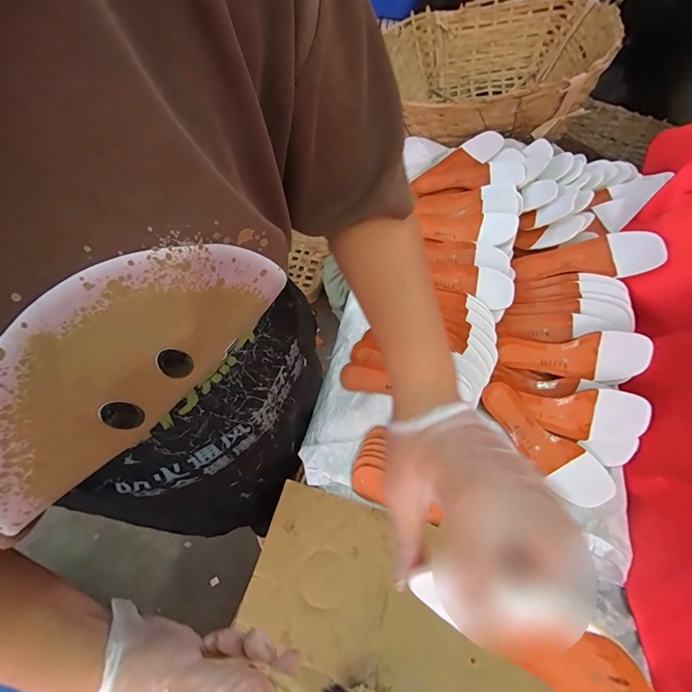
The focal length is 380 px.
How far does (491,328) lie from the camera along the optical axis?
2.300 feet

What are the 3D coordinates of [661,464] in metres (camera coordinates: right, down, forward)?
(0.441, 0.166, 0.530)

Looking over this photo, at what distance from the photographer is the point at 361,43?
25.1 cm

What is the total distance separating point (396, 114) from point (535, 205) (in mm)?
630

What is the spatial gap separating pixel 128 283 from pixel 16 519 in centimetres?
13.9

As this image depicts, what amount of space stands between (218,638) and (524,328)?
66.9 centimetres

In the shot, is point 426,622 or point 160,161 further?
point 426,622

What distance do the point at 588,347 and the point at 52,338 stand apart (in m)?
0.708

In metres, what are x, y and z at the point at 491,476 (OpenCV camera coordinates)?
(0.086, 0.077, 0.223)

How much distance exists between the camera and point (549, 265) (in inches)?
29.11

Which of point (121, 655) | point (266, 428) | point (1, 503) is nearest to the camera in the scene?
point (1, 503)

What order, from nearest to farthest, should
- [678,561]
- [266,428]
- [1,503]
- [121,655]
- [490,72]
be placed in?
[1,503] → [121,655] → [266,428] → [678,561] → [490,72]

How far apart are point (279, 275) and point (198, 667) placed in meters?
0.259

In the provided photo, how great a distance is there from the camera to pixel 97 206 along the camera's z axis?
0.170 meters

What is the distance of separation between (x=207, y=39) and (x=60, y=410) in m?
0.186

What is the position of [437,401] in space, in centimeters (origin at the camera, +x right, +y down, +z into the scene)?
(6.2, 3.7, 25.6)

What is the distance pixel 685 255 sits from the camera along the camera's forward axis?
63.5cm

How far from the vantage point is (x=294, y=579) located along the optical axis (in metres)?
0.547

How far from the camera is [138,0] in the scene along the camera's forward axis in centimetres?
15.3

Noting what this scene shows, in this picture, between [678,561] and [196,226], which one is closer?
[196,226]

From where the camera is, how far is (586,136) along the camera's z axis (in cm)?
176.3

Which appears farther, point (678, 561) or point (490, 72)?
point (490, 72)

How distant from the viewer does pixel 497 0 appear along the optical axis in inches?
45.30
